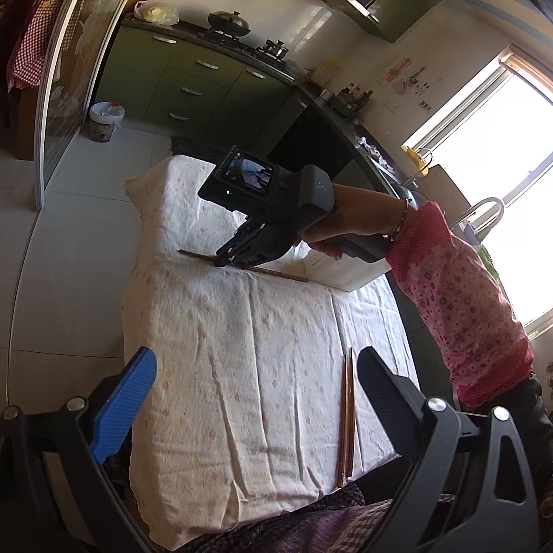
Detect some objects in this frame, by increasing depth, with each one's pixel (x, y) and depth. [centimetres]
1. brown wooden chopstick: [341, 466], 29.5 cm
2. trash can: [104, 116], 115.1 cm
3. plastic bag: [105, 112], 121.2 cm

